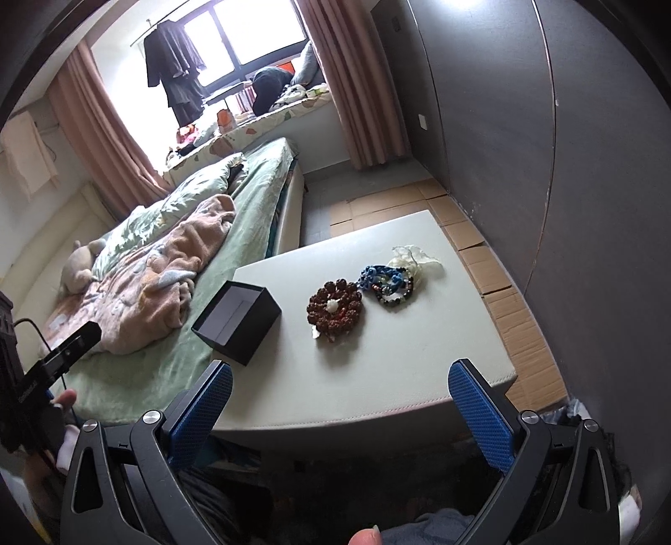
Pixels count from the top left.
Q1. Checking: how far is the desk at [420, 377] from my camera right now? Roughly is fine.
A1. About 11 in.

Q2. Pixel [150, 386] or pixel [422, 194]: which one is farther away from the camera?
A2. Pixel [422, 194].

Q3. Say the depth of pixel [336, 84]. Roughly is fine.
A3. About 49 in.

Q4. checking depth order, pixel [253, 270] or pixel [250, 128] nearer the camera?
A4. Pixel [253, 270].

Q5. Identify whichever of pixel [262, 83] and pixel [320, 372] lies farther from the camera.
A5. Pixel [262, 83].

